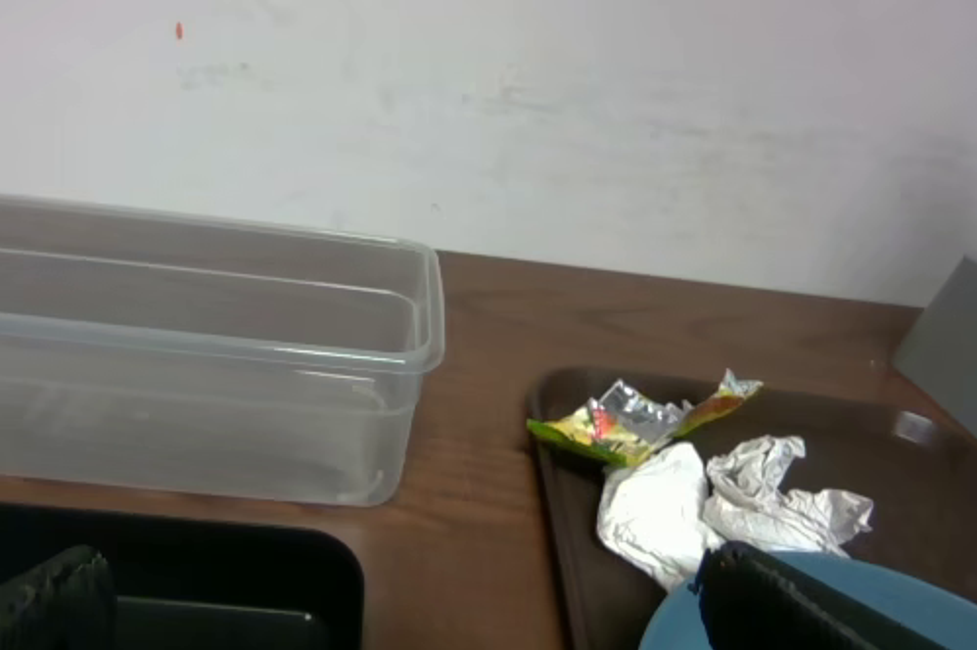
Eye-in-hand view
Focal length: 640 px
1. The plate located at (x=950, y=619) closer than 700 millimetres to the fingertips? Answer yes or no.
Yes
